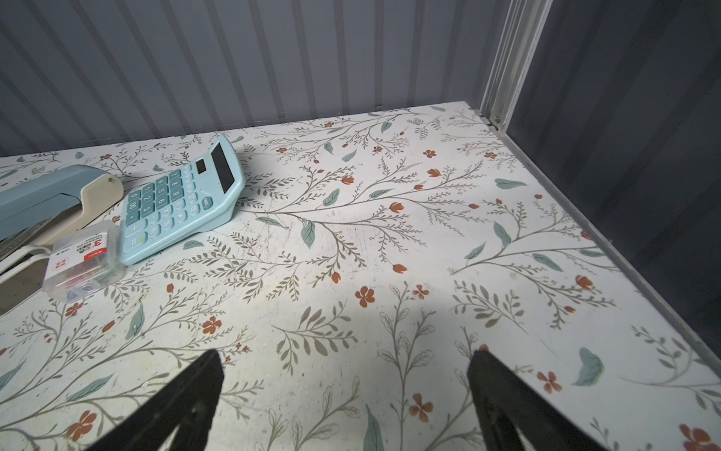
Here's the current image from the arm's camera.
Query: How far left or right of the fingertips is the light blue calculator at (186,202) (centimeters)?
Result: Left by 18.0 cm.
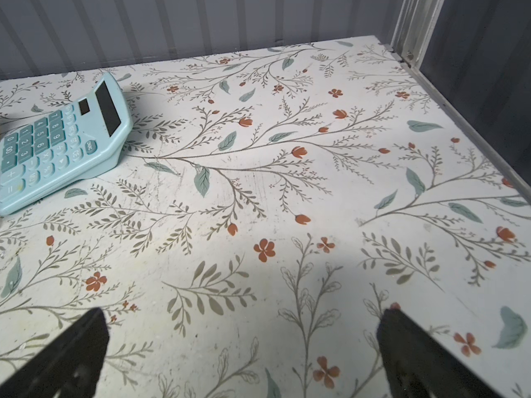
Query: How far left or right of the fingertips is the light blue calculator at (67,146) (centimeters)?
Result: Left by 18.1 cm.
